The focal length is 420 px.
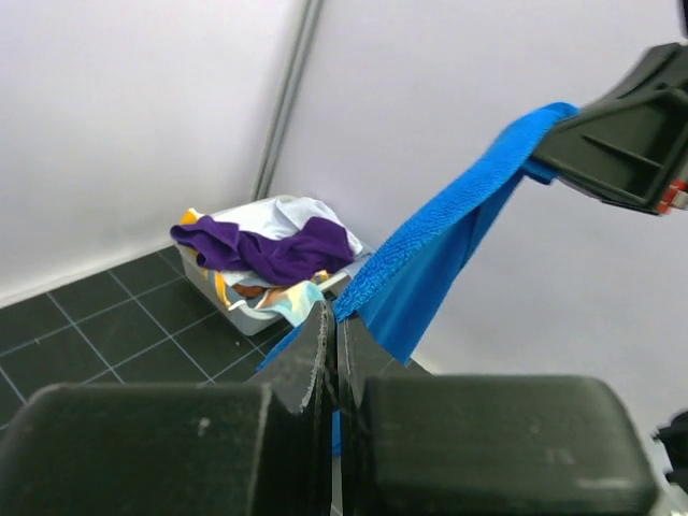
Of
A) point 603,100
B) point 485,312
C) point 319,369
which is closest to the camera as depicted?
point 319,369

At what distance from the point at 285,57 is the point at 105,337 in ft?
2.046

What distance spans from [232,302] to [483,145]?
50.0 centimetres

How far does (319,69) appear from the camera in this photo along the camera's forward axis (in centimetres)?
85.6

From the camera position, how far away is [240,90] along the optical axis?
0.813 m

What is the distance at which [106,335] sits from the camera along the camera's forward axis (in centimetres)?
68.2

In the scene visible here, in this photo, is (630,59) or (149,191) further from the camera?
(149,191)

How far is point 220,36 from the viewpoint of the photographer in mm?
704

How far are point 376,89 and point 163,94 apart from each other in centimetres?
38.0

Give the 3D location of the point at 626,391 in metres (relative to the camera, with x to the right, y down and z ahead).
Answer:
(0.495, 0.232, 0.735)

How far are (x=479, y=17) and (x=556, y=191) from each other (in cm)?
30.3

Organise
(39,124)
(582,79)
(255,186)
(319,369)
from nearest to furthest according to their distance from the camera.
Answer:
1. (319,369)
2. (39,124)
3. (582,79)
4. (255,186)

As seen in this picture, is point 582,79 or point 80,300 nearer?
point 582,79

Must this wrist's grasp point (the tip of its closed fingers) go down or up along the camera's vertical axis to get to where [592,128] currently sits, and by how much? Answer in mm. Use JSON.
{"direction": "up", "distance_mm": 94}

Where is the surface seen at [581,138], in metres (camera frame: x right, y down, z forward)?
(0.137, -0.071, 0.242)

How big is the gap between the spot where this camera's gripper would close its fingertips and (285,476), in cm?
10.3

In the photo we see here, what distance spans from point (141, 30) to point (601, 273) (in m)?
0.800

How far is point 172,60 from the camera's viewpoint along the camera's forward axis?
663mm

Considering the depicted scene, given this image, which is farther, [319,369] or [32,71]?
[32,71]

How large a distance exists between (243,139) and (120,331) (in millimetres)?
459

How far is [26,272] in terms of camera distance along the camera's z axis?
68.1 centimetres

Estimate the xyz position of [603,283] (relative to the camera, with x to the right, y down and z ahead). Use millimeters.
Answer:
(428, 38, 693)

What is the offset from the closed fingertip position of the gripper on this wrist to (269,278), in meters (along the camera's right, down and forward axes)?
(-0.146, 0.019, 0.687)

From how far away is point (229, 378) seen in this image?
2.306 ft

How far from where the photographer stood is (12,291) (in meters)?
0.677

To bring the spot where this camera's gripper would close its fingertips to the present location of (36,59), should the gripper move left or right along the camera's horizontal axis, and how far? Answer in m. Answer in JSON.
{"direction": "left", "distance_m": 0.380}

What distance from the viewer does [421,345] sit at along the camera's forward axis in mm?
952
